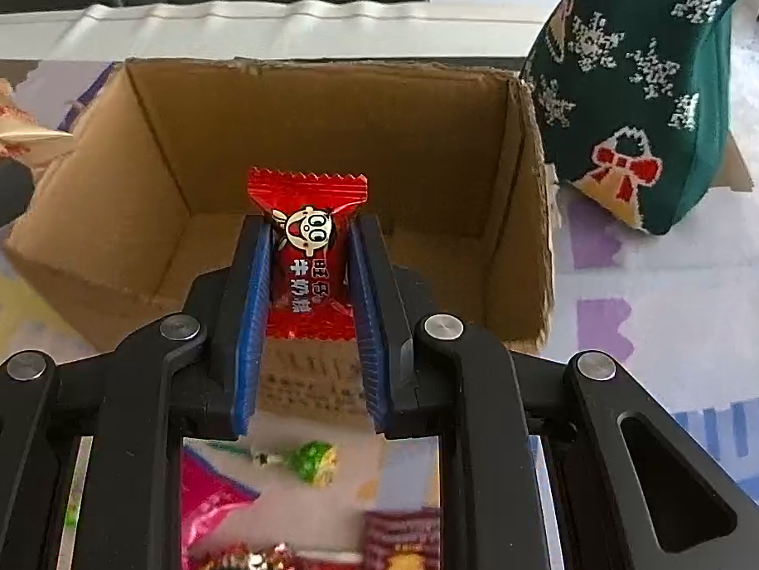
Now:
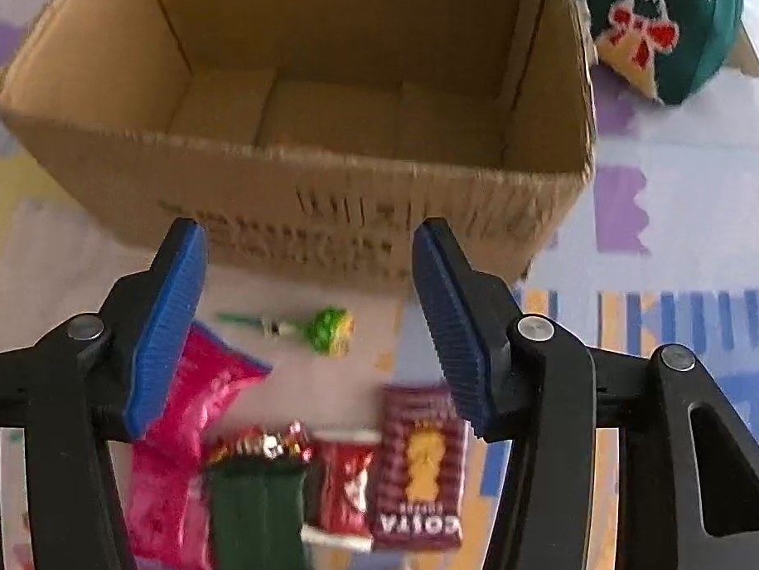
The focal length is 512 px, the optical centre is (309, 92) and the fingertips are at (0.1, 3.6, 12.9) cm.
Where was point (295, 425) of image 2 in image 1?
[280, 545]
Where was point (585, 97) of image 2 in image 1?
[546, 265]
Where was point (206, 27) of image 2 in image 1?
[204, 173]
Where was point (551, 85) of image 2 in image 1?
[522, 245]
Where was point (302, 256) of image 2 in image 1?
[287, 398]
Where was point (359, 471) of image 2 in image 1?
out of view
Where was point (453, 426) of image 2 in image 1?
[431, 548]
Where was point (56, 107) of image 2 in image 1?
[59, 255]
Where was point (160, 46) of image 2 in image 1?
[159, 191]
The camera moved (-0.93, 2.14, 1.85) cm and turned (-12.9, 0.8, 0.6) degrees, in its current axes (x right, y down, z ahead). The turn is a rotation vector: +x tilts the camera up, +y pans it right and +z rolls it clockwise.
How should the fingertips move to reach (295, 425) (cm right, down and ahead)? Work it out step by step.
Same point in image 1: (280, 545)
Lens distortion: too large to triangulate
Estimated depth ≈ 22.3 cm
Right of the camera ≈ -0.7 cm
Down from the camera ≈ 17.1 cm
Offset = (right, down, depth) − fingertips = (-0.7, 17.1, 22.3) − (0.1, 3.6, 12.9) = (-0.8, 13.5, 9.4) cm
Between the fingers? no
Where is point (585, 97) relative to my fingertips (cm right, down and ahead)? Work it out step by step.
Same point in image 1: (546, 265)
Lens distortion: large, but it has little effect on this depth
Without the rotation = (546, 265) rotated by (12.9, -0.8, -0.6) degrees = (528, 141)
Disparity in x = 528 − 585 = -57 px
Pixels from centre = 528 − 309 = 219 px
Depth = (focal length × move right − pixels from centre × move ahead) ÷ disparity = (512 × (-0.93) − 219 × 1.85) ÷ (-57) = (-476.16 − 405.15) ÷ (-57) = -881.31 ÷ (-57) = 15.5 cm
Right of the camera ≈ 9.3 cm
Down from the camera ≈ 0.2 cm
Offset = (right, down, depth) − fingertips = (9.3, 0.2, 15.5) − (0.1, 3.6, 12.9) = (9.2, -3.4, 2.6) cm
Between the fingers? no
